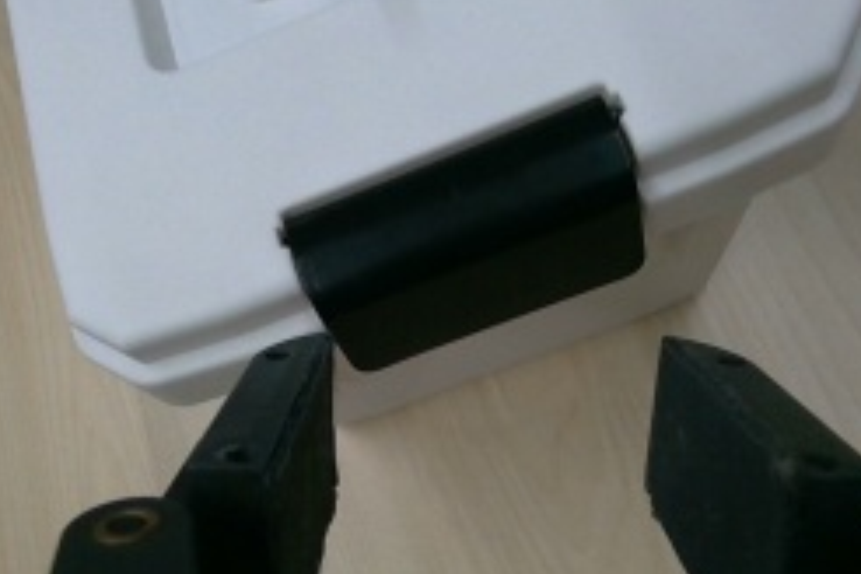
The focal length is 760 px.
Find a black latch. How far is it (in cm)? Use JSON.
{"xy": [474, 239], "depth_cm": 14.7}
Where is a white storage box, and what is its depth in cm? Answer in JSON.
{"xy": [257, 96], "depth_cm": 16.2}
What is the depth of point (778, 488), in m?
0.071
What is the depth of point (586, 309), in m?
0.244
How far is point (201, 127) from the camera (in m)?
0.163
